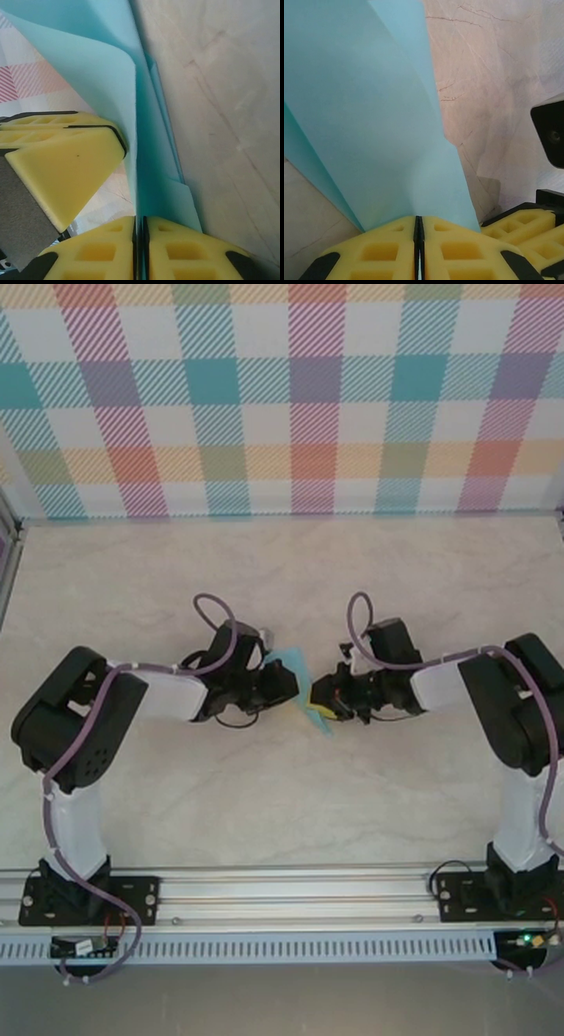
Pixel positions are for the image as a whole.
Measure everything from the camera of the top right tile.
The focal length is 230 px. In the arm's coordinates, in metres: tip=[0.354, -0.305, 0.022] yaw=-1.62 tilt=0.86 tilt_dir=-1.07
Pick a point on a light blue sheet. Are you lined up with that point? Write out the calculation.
Light blue sheet: at (362, 116)
Spot straight below the gripper: (409, 223)
Error right in the picture ~ -0.024 m
Error up in the picture ~ 0.044 m
Picture right, in the arm's axes = (cos(yaw), sin(yaw)) = (cos(-1.62), sin(-1.62)) = (-0.049, -0.999)
Picture up, in the arm's axes = (-sin(yaw), cos(yaw)) = (0.999, -0.049)
Move = error right * picture right + error up * picture up = -0.024 * (-0.049, -0.999) + 0.044 * (0.999, -0.049) = (0.045, 0.022) m
New position = tip + move = (0.354, -0.305) + (0.045, 0.022) = (0.399, -0.283) m
Length of the move = sqrt(0.045**2 + 0.022**2) = 0.050 m
Lined up (within 0.02 m)? 0.050 >= 0.02, so no
